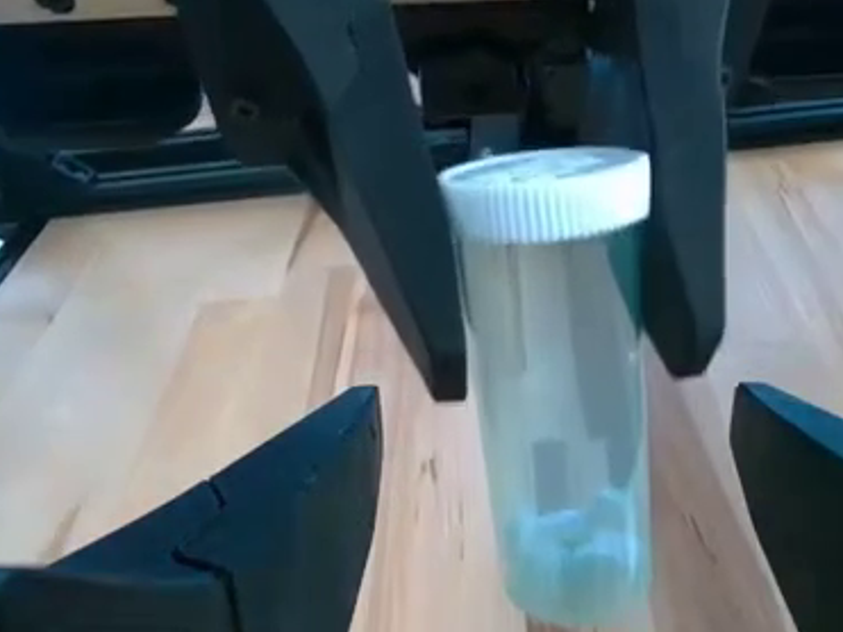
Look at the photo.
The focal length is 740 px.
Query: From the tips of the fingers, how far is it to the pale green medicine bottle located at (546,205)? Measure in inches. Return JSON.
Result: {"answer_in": 1.4}
